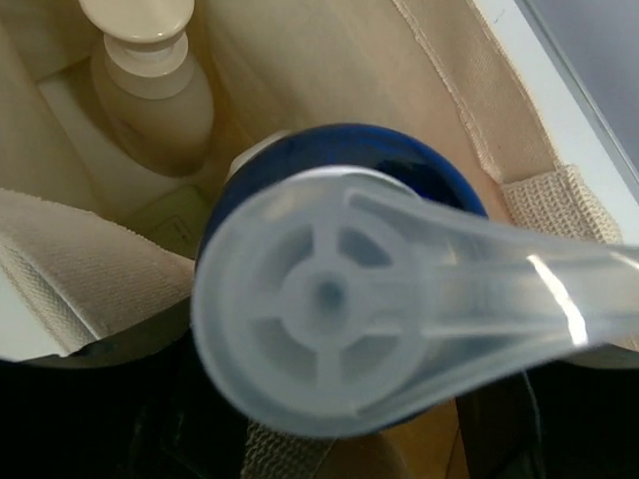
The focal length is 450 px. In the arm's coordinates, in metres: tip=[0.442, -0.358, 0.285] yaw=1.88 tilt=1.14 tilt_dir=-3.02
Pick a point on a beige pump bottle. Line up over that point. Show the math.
Beige pump bottle: at (147, 75)
Spot straight below the gripper: (247, 294)
Gap right in the image ~ -0.080 m
Gap up in the image ~ 0.104 m
Image right, in the arm's axes = (cos(yaw), sin(yaw)) = (cos(1.88), sin(1.88)) = (-0.304, 0.953)
Image up, in the arm's axes = (-sin(yaw), cos(yaw)) = (-0.953, -0.304)
Move = gap right * image right + gap up * image up = -0.080 * (-0.304, 0.953) + 0.104 * (-0.953, -0.304) = (-0.075, -0.108) m
New position = tip + move = (0.442, -0.358) + (-0.075, -0.108) = (0.367, -0.466) m
Length of the move = sqrt((-0.075)**2 + (-0.108)**2) = 0.131 m
Lined up to begin with (within 0.02 m)? 0.131 >= 0.02, so no
